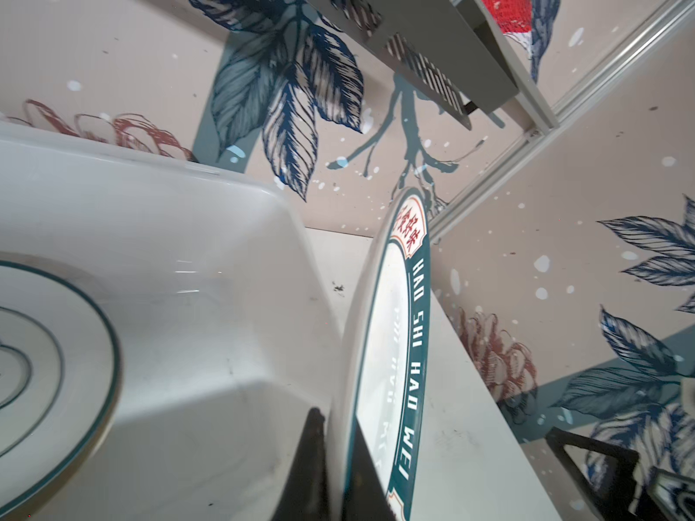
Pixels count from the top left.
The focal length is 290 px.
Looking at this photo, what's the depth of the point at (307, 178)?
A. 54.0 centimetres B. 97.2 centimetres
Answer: A
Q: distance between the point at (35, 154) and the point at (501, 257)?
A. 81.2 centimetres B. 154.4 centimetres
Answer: A
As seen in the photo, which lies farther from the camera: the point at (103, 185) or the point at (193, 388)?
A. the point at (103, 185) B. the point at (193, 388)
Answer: B
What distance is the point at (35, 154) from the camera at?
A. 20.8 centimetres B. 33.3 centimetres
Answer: A
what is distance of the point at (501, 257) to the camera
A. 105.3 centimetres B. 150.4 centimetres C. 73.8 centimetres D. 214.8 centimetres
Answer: C
